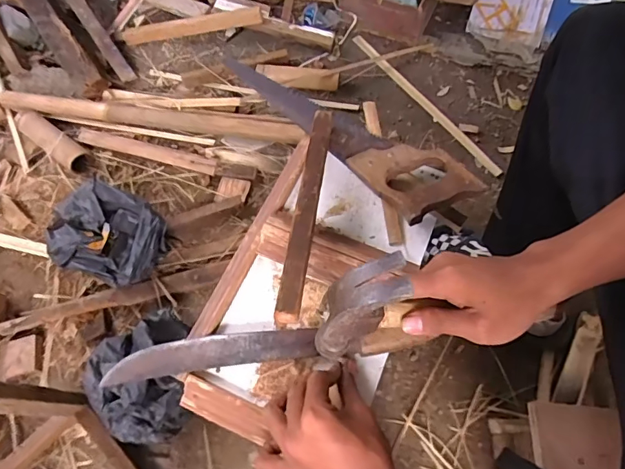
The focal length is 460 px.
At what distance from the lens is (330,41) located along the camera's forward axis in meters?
1.020

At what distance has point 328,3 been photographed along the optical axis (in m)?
1.082

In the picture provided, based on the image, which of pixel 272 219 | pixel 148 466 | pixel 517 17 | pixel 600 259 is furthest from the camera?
pixel 517 17

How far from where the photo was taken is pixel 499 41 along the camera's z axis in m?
1.069

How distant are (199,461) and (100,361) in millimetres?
212

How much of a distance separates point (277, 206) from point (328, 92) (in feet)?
1.726

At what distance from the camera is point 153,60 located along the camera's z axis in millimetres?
1051

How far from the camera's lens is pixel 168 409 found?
705 mm

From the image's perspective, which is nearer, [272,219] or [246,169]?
[272,219]

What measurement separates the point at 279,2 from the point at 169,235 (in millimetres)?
648

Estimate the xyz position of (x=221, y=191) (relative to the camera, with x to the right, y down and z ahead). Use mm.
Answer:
(-177, -88, 913)

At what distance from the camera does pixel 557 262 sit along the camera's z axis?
14.84 inches

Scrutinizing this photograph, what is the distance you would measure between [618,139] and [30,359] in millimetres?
898

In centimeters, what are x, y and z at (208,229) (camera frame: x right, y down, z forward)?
(-19.5, -1.3, 88.6)

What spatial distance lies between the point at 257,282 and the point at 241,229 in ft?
1.192

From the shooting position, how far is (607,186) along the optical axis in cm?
44.9

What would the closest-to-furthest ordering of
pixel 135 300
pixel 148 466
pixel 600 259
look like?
pixel 600 259, pixel 148 466, pixel 135 300

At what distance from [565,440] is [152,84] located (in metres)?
0.985

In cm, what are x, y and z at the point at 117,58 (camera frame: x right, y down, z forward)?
(-43.7, -40.0, 102.0)

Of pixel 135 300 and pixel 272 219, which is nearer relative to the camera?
pixel 272 219

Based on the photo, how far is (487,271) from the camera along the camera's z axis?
0.376m

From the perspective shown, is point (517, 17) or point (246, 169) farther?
point (517, 17)

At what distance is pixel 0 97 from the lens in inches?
38.27
